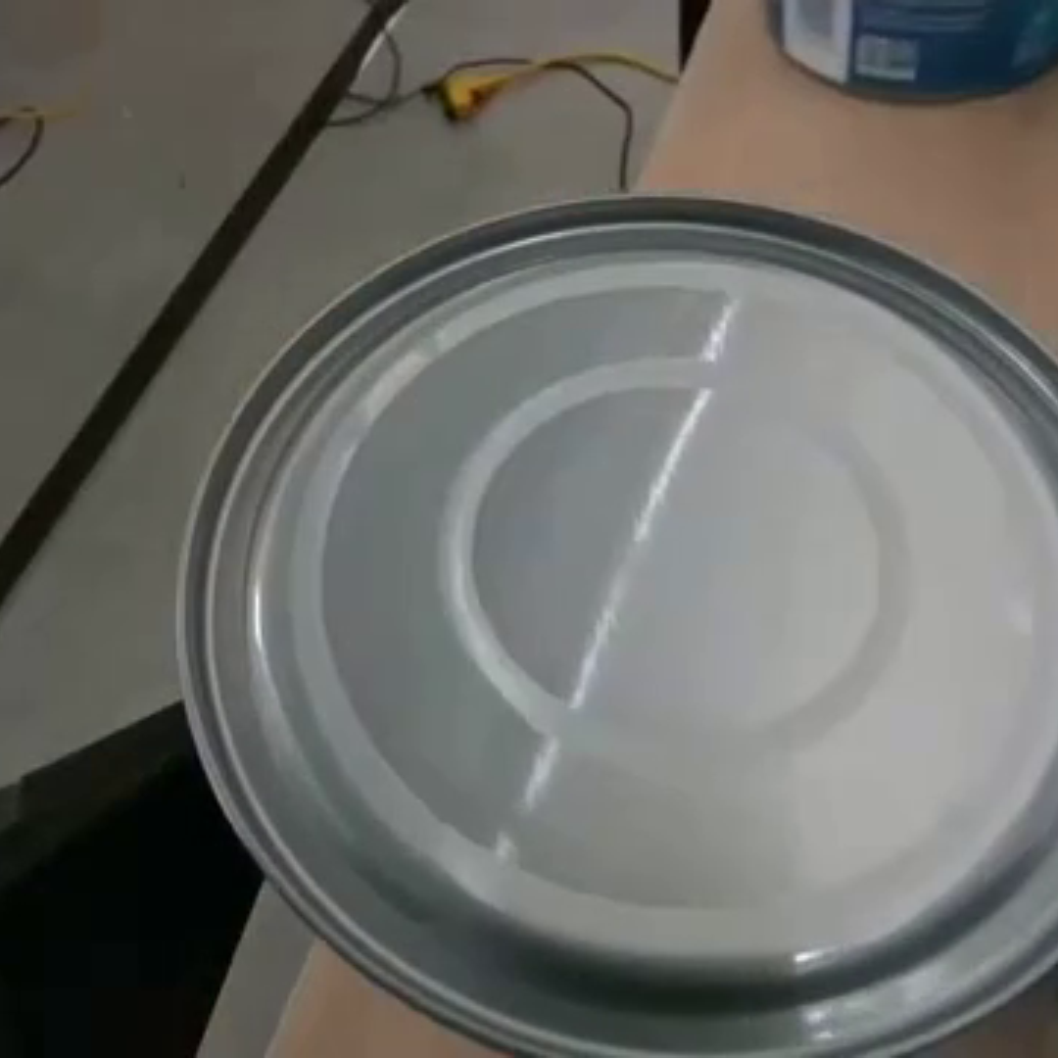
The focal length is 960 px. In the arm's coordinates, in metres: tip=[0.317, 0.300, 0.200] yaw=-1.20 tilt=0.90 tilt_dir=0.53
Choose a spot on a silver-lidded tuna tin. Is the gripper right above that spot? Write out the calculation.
Silver-lidded tuna tin: at (689, 659)
Spot straight below the gripper: (657, 706)
Offset right in the picture ~ 0.006 m
Offset up in the picture ~ -0.008 m (measured parallel to the ground, though from here the point appears above the landing spot)
Picture right, in the arm's axes = (cos(yaw), sin(yaw)) = (cos(-1.20), sin(-1.20)) = (0.362, -0.932)
Picture up, in the arm's axes = (-sin(yaw), cos(yaw)) = (0.932, 0.362)
Move = offset right * picture right + offset up * picture up = 0.006 * (0.362, -0.932) + (-0.008) * (0.932, 0.362) = (-0.005, -0.008) m
Goal = tip + move = (0.317, 0.300) + (-0.005, -0.008) = (0.312, 0.292) m
Distance to move = sqrt((-0.005)**2 + (-0.008)**2) = 0.009 m
Lined up (within 0.02 m)? 0.009 < 0.02, so yes
